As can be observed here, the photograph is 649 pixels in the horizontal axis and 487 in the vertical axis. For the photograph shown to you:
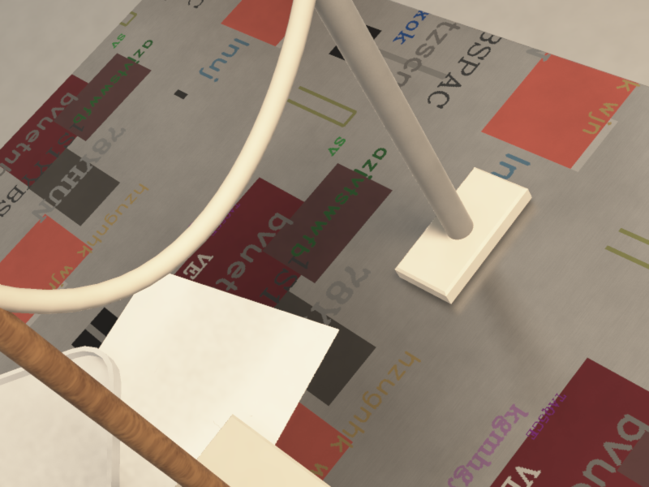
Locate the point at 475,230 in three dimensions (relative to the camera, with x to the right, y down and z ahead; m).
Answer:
(0.110, -0.009, 0.776)

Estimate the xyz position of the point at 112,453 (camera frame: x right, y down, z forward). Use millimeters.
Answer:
(-161, 159, 808)

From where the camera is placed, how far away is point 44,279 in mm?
968

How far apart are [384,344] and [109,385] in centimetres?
23.1

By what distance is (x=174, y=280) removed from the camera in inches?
35.33

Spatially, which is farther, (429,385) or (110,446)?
(110,446)

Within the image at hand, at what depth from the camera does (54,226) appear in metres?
1.004

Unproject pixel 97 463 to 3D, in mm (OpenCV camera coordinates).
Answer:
(-174, 169, 818)

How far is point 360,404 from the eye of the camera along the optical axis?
753 mm

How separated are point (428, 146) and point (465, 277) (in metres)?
0.111

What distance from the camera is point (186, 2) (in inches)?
44.07

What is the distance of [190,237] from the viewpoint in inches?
23.51

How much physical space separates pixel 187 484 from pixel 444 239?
26.0 centimetres

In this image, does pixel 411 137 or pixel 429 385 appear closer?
pixel 411 137

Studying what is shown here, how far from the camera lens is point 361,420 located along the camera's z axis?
0.745m

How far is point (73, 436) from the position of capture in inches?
33.22

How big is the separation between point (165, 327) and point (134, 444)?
0.839ft

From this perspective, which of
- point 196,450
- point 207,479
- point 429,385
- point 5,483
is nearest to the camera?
point 207,479

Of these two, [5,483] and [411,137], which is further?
[5,483]

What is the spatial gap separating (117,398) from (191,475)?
3.52 inches

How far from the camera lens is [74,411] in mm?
858

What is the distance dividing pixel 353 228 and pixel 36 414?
302 mm

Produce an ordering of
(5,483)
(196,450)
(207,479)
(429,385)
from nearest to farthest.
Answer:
(207,479) < (429,385) < (196,450) < (5,483)
